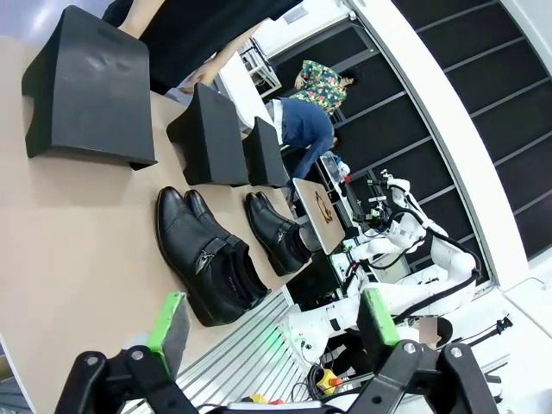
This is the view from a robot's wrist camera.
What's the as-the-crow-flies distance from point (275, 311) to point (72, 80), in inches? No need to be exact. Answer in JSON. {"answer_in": 38}
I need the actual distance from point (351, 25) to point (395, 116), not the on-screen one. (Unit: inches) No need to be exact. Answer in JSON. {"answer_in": 69}
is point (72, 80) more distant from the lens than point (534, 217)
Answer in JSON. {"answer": false}
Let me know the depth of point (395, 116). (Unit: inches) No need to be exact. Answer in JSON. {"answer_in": 180}
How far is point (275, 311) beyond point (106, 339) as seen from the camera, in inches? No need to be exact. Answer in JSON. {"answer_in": 30}
